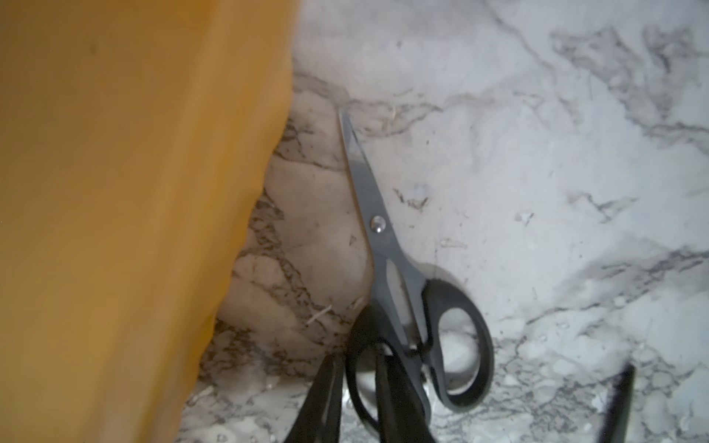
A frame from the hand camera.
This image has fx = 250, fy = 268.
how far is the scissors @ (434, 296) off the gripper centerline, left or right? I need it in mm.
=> right 30
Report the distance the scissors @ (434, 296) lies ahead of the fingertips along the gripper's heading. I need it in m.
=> 0.013
